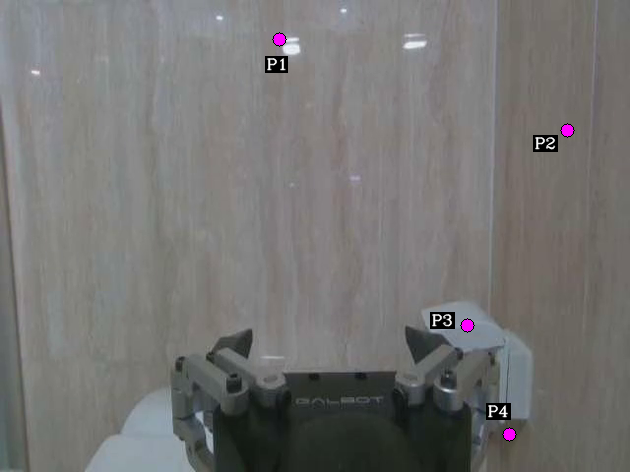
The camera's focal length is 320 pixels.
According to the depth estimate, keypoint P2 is 16.2 inches from the camera.
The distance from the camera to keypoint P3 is 20.2 inches.
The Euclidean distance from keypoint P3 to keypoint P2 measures 9.8 inches.
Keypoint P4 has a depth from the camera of 21.6 inches.
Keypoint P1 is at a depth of 25.3 inches.
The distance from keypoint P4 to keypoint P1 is 27.5 inches.
